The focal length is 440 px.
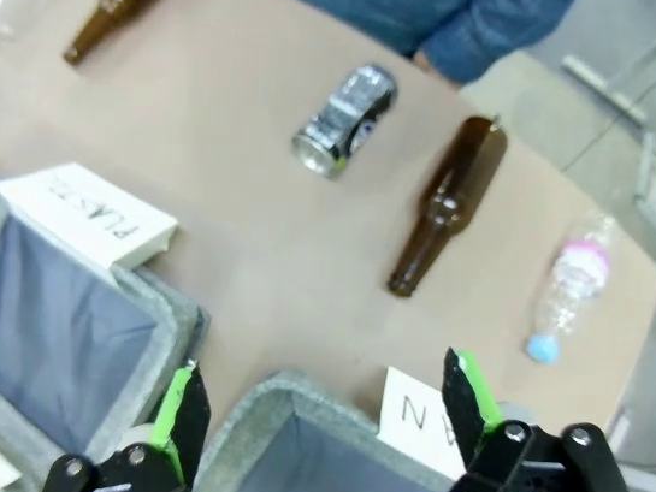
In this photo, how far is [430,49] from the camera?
0.51 meters

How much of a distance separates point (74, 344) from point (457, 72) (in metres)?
0.54

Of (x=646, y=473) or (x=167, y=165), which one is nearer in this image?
(x=167, y=165)

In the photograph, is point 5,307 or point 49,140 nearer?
point 5,307

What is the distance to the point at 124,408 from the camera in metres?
0.34

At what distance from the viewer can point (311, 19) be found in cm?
46.2

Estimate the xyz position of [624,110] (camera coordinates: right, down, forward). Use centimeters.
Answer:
(136.2, -63.7, 163.1)

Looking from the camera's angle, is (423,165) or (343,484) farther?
(423,165)

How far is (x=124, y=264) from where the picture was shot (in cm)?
30.2

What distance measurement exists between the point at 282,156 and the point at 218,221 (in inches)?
3.49

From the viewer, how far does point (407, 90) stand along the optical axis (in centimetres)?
45.5

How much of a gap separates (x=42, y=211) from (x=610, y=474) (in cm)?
35.9

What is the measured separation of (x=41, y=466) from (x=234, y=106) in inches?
15.68

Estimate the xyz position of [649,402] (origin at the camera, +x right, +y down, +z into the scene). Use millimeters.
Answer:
(1243, 575, 1286)

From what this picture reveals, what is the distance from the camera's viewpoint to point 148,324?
1.198 ft

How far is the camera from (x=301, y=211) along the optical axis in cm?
41.2

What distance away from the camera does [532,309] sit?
1.378 feet
